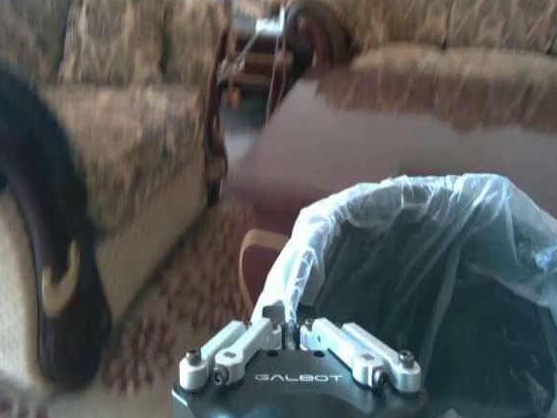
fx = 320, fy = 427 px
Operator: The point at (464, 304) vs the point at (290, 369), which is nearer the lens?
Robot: the point at (290, 369)
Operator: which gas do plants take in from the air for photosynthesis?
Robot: carbon dioxide
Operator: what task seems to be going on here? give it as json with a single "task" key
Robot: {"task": "handling the plastic bag in a bin"}
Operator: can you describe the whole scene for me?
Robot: a robot gripper is in the foreground, right by a dark bin with a clear plastic bag in it. behind that there's a shiny reddish-brown table, with patterned sofas that have dark curved arms around it. the floor has a flowery patterned carpet, and the background is a bit blurry.
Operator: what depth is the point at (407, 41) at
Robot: 194.6 cm
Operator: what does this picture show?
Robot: a gripper's view of a bin lined with a clear plastic bag, in a living room with patterned sofas and a glossy table.
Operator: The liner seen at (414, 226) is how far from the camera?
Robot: 28.7 cm
